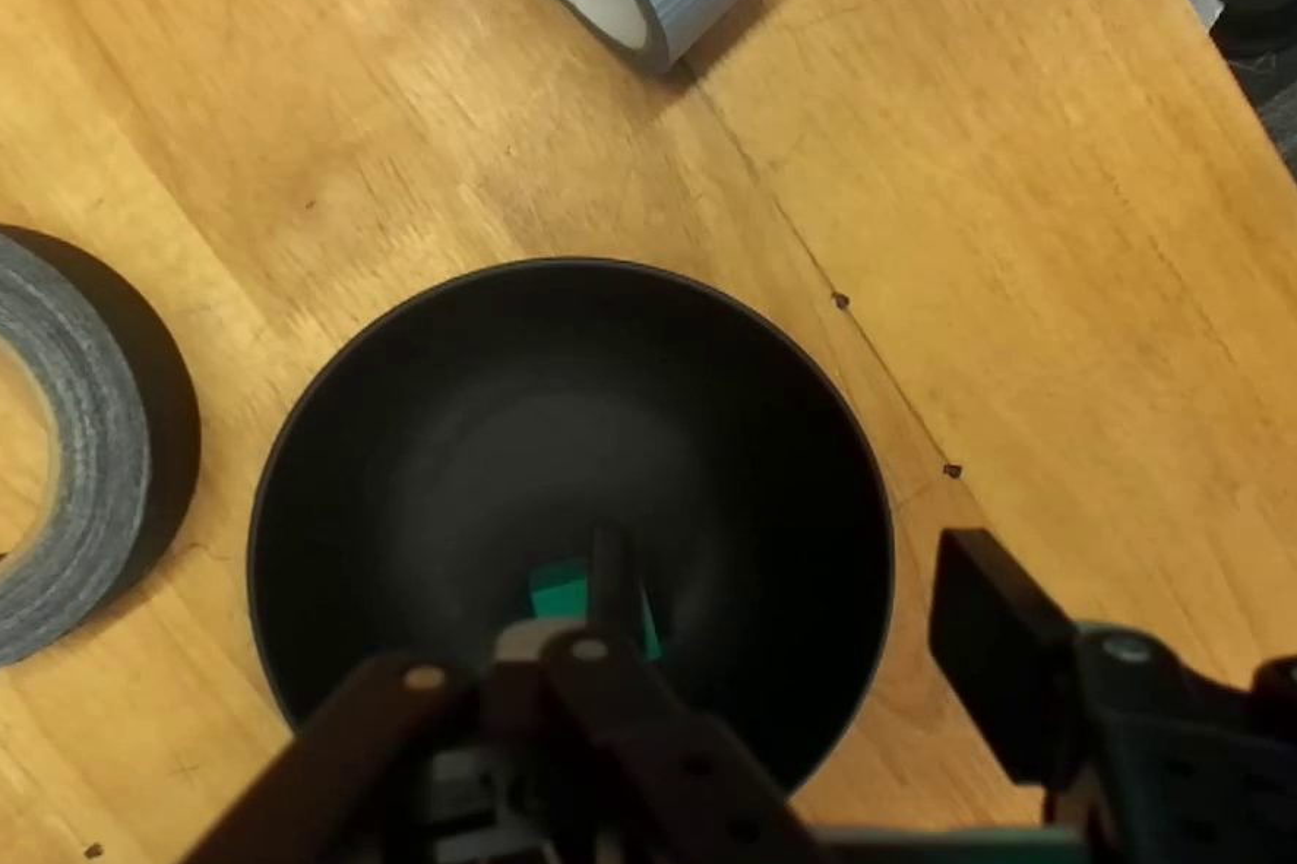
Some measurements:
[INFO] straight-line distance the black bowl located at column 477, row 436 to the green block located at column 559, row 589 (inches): 2.1
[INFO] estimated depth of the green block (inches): 13.1
